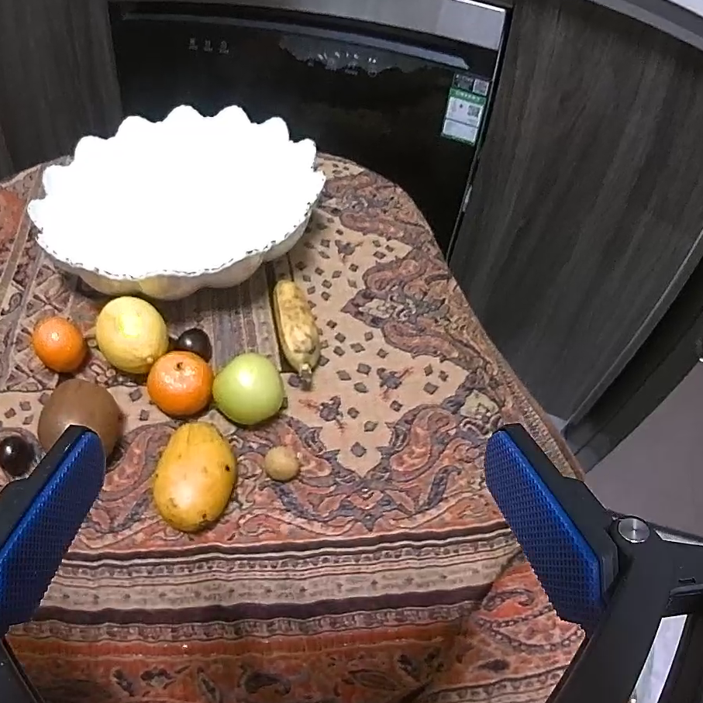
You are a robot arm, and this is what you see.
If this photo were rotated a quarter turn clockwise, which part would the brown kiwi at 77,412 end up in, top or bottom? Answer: top
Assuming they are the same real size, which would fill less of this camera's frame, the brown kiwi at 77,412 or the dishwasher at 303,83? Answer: the dishwasher
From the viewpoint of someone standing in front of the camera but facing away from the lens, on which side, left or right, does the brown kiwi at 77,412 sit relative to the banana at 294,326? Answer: left
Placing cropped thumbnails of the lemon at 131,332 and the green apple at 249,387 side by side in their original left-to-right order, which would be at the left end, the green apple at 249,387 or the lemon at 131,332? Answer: the lemon
